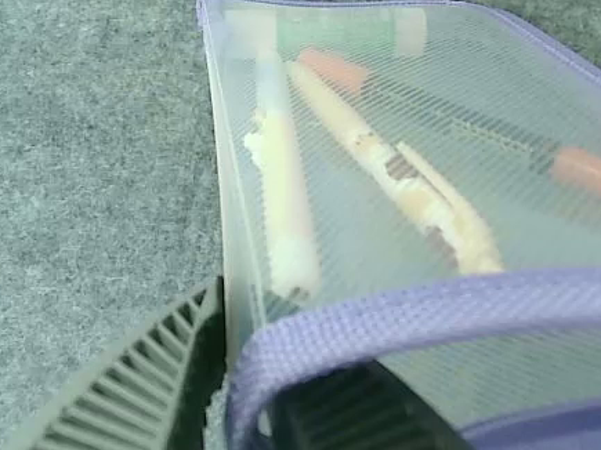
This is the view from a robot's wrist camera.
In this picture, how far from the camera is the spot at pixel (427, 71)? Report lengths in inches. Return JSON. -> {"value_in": 10.0}
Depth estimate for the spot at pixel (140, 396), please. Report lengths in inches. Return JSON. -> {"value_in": 3.7}
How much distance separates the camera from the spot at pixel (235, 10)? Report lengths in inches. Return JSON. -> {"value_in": 10.6}
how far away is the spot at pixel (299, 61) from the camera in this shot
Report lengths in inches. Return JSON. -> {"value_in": 9.8}
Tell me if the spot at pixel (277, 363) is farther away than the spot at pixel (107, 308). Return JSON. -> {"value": false}
